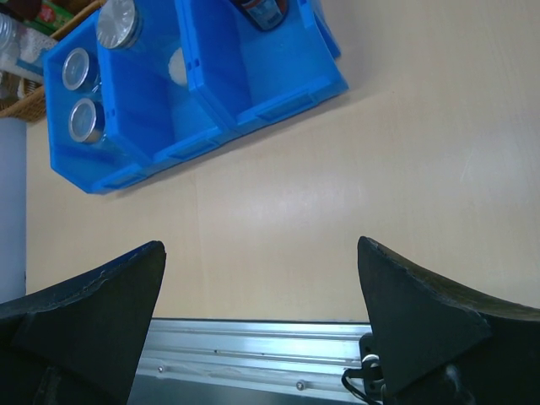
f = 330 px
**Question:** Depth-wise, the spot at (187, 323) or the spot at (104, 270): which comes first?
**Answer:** The spot at (104, 270)

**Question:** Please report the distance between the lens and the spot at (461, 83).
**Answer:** 35 cm

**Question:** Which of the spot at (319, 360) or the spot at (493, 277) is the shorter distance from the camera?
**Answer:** The spot at (493, 277)

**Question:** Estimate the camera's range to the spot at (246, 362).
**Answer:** 45 cm

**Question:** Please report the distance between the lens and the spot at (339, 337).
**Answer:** 39 cm

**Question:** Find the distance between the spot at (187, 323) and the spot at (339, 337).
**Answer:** 24 cm

